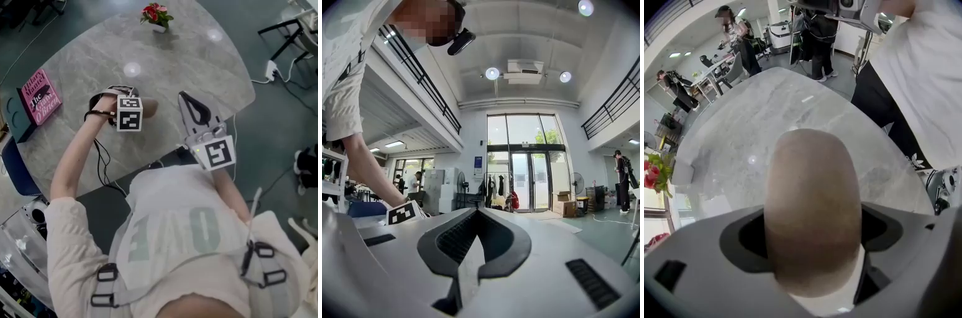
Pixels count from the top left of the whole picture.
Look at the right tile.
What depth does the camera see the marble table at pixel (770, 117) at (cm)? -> 21.3 centimeters
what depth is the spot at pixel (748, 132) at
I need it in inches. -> 8.3 inches
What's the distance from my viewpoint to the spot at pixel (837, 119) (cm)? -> 18.7 centimeters
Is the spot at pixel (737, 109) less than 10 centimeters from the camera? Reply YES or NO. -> NO
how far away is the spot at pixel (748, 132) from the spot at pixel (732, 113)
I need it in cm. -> 12.2 centimeters
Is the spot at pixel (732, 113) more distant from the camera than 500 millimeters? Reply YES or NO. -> NO
